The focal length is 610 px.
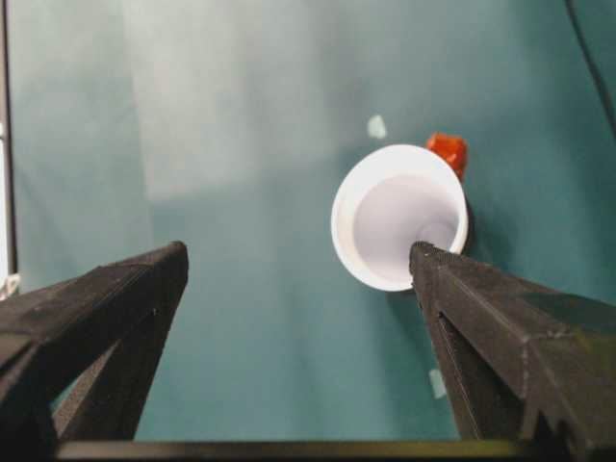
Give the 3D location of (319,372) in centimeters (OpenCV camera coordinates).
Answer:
(-0.1, 7.8, 41.5)

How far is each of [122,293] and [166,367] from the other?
0.369 m

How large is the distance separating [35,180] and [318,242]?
0.250m

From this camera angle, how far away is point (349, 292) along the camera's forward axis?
0.422m

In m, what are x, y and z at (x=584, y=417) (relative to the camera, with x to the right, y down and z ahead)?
(0.025, 0.015, 0.057)

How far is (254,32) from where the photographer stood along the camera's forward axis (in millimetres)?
481

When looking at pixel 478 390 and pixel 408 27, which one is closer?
pixel 478 390

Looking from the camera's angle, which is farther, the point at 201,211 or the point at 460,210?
the point at 201,211

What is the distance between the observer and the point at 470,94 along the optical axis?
1.415 ft

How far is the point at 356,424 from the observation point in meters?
0.402

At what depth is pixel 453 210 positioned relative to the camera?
14.94 inches

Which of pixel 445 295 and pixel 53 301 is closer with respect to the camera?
pixel 53 301

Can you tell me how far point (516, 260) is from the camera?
401mm

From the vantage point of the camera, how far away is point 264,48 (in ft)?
1.562

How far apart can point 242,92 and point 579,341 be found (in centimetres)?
43.7

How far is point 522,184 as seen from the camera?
1.346 feet

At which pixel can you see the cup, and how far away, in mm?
(400, 218), 396 mm

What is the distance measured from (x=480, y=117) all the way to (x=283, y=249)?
0.555 ft
